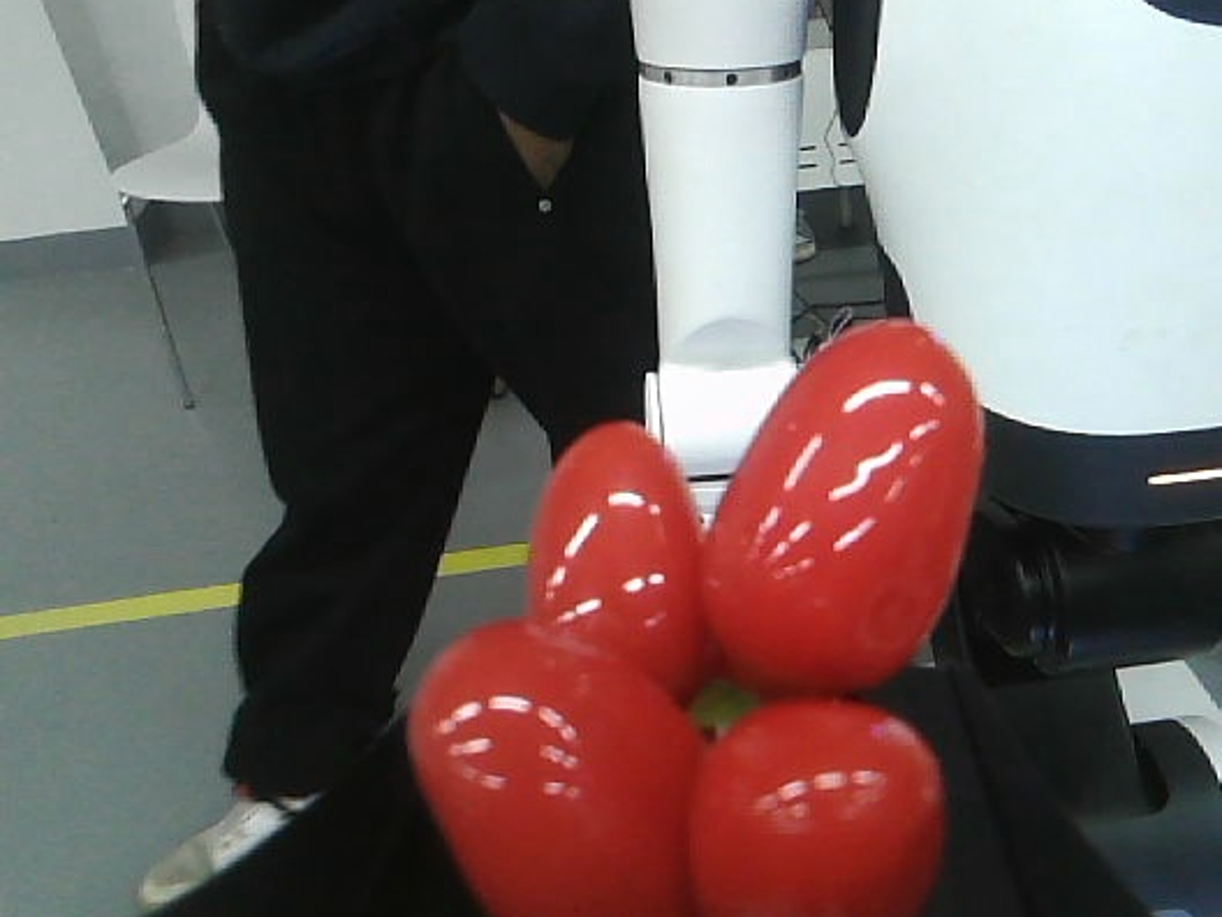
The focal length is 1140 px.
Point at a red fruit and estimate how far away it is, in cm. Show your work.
Position in the image: (551, 753)
Edge pixels: (464, 875), (700, 757)
Span in pixels = √((700 − 464)² + (875 − 757)²) = 264 px
True span ≈ 1.8 cm
Distance = focal length × true span / span in pixels = 1140 × 1.8 / 264 = 7.8 cm
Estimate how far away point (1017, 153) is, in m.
0.51
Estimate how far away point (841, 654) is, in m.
0.09
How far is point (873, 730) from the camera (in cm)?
7.6
